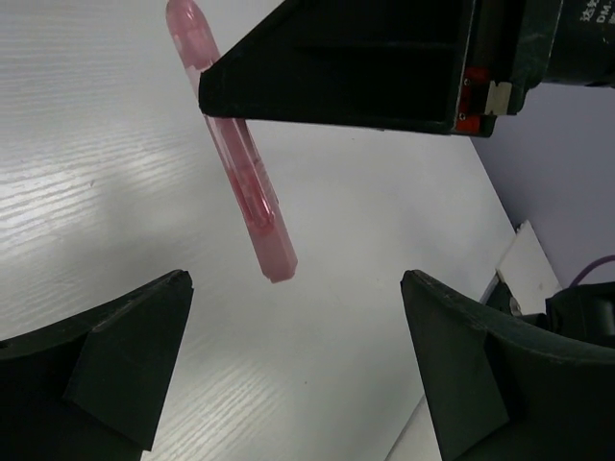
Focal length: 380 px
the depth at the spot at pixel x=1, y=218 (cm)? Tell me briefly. Roughly 17.5 centimeters.
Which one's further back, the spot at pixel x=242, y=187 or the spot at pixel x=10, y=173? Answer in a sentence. The spot at pixel x=10, y=173 sits farther back.
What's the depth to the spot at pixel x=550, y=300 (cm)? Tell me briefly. 38.2 centimeters.
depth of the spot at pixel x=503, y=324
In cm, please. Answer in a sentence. It's roughly 8.8 centimeters from the lens.
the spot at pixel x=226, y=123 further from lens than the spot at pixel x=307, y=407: no
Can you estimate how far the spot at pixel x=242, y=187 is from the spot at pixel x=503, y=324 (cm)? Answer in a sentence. It comes to 9.4 centimeters.
